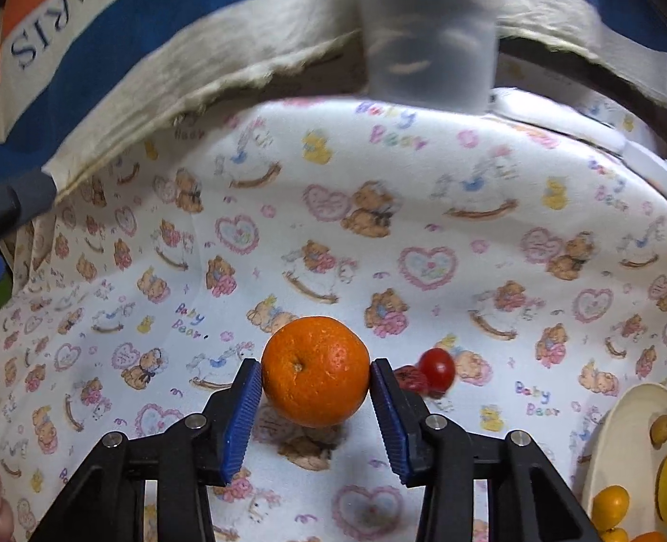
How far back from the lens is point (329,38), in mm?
137 mm.
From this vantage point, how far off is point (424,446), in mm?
66 mm.
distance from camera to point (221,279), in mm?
224 mm.
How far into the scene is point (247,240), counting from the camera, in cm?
20.4 cm.
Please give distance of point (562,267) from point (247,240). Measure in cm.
21.6 cm.
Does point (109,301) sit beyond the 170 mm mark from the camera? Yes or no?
Yes.
